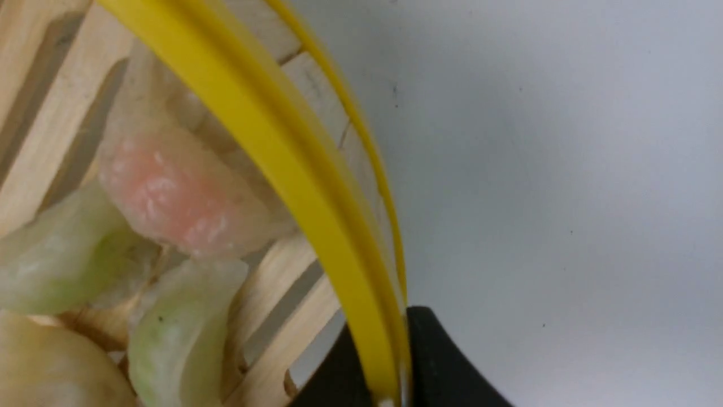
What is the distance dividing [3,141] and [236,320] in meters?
0.064

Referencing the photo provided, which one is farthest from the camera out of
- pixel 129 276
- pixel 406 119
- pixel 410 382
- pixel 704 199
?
pixel 704 199

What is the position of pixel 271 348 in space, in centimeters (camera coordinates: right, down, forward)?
(-2.6, 3.5, 13.1)

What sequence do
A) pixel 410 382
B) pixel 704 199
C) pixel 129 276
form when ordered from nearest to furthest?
pixel 410 382
pixel 129 276
pixel 704 199

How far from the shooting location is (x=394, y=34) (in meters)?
0.178

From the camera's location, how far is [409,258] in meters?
0.209

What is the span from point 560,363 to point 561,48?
13.9 centimetres

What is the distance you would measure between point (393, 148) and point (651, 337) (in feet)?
0.506

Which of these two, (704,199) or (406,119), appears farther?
(704,199)

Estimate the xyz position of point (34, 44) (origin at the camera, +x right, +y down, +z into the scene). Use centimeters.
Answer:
(-6.7, -3.3, 10.1)

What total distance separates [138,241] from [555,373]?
0.196 meters

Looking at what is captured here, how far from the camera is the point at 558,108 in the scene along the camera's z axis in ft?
0.644

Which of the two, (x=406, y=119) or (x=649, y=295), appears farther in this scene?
(x=649, y=295)

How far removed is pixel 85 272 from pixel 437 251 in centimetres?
13.4

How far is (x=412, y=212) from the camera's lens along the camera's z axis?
7.98 inches

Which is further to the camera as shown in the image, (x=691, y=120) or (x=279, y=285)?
(x=691, y=120)

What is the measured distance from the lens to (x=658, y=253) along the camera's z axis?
0.225 meters

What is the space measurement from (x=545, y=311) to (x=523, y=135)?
81mm

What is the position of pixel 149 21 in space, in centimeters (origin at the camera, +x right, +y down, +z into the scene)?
(-2.4, -2.1, 5.6)

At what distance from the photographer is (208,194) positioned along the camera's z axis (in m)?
0.101

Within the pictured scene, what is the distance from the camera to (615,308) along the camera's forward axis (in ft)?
0.759

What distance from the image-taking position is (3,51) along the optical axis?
102mm

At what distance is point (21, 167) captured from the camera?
110 millimetres
